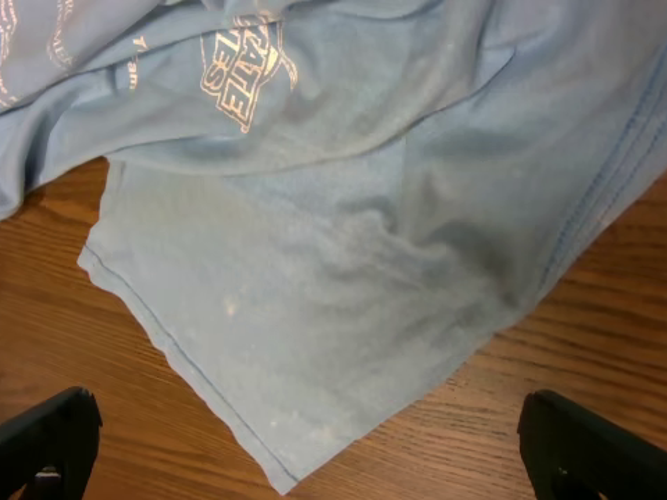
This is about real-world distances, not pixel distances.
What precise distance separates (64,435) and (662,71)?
0.197 metres

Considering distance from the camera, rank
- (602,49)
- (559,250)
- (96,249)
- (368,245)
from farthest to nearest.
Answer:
(96,249) → (368,245) → (559,250) → (602,49)

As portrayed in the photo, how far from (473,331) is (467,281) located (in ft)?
0.074

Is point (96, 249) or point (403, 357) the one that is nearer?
point (403, 357)

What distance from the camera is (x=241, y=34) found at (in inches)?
8.16

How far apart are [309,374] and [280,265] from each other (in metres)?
0.062

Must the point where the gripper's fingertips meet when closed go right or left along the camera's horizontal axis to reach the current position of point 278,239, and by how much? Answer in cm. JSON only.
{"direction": "left", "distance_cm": 2.3}

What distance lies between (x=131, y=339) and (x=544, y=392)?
273 mm

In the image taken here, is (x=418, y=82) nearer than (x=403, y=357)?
Yes

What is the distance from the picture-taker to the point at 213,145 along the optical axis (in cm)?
23.0

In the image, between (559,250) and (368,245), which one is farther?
(368,245)

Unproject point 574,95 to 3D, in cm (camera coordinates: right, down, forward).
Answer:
(8.6, -5.5, 16.4)

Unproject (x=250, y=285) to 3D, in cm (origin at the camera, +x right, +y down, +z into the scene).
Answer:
(-4.5, 1.9, 24.3)

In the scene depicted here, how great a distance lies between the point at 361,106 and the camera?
194 millimetres

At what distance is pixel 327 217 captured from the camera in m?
0.215

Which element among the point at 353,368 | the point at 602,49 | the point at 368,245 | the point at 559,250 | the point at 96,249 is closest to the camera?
the point at 602,49

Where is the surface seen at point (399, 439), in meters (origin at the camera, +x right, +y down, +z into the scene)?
(0.033, 0.097, 0.232)

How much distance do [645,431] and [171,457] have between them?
0.281 metres

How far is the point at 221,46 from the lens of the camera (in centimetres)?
21.3

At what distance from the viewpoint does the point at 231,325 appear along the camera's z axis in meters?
0.256

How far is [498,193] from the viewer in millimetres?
183

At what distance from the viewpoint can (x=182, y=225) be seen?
0.251m

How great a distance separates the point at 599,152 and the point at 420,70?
0.073 metres

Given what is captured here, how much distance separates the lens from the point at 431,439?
225 mm

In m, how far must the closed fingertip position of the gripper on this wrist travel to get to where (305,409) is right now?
0.166

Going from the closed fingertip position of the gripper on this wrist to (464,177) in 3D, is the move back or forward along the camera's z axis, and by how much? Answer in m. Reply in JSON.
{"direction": "forward", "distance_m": 0.091}

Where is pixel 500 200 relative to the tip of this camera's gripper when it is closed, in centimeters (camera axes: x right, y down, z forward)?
(7.2, -5.4, 8.8)
